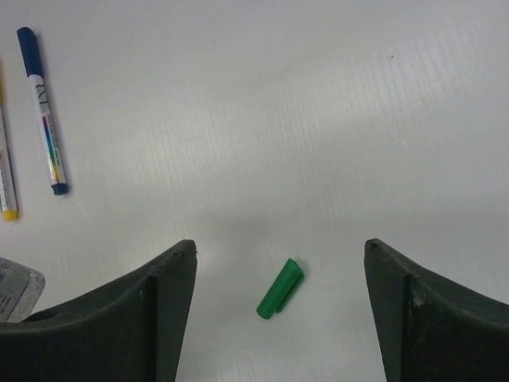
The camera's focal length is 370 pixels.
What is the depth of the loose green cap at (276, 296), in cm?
23.9
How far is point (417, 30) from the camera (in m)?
0.222
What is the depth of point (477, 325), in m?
0.064
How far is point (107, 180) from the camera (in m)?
0.279
